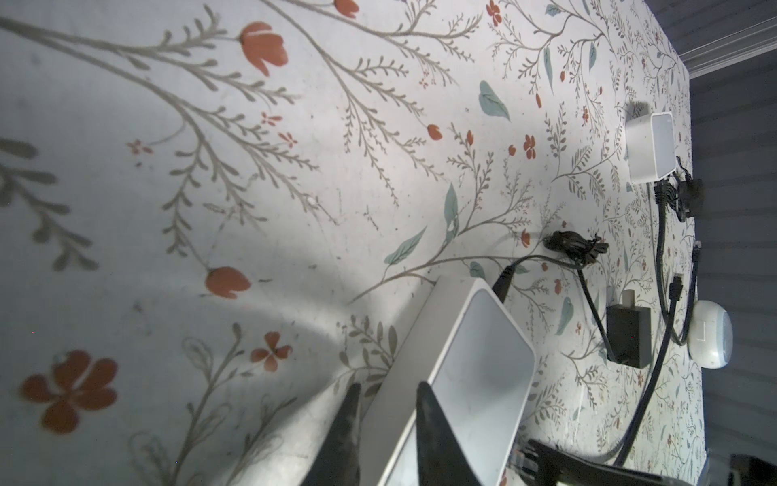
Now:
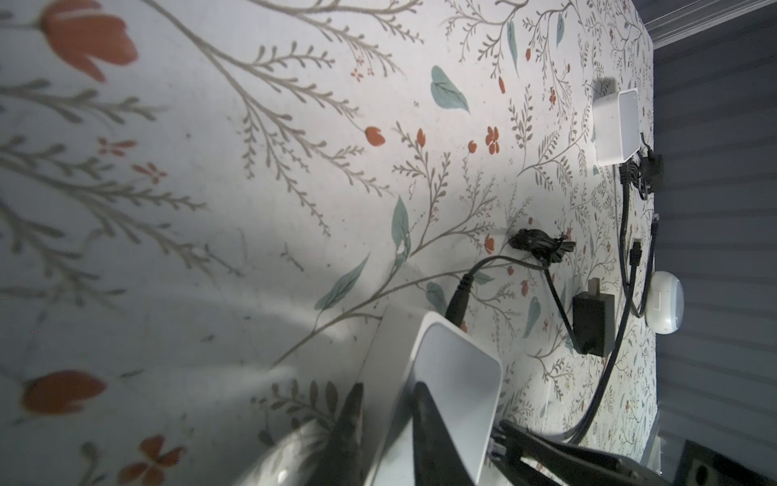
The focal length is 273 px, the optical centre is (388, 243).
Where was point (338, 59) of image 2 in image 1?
[410, 70]
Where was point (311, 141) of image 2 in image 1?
[389, 130]
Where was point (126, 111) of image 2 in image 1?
[278, 97]
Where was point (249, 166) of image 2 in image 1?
[347, 143]
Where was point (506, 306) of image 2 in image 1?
[540, 299]
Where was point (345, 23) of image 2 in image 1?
[417, 44]
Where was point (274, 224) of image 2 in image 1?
[360, 189]
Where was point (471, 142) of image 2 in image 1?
[511, 146]
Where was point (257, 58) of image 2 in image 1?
[357, 67]
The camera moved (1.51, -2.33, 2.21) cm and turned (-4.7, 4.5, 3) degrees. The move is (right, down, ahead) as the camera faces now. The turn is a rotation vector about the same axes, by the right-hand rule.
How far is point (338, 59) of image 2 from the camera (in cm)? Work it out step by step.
In image 1: (410, 70)
Lens distortion: small, but non-square pixels can throw off triangulation
Depth by eye ≈ 10.2 cm
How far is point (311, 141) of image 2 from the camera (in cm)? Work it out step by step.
In image 1: (389, 130)
Lens distortion: small
Without the rotation = (389, 130) rotated by (4.7, -4.5, -3) degrees = (360, 103)
Parallax in x = 360 - 311 = 49 px
Pixels from centre = 360 - 388 = -28 px
Depth = (focal length · move right - pixels from centre · move ahead) / parallax = (273 · 1.51 - (-28) · 2.21) / 49 = (412.23 - (-61.88)) / 49 = 474.11 / 49 = 9.7 cm
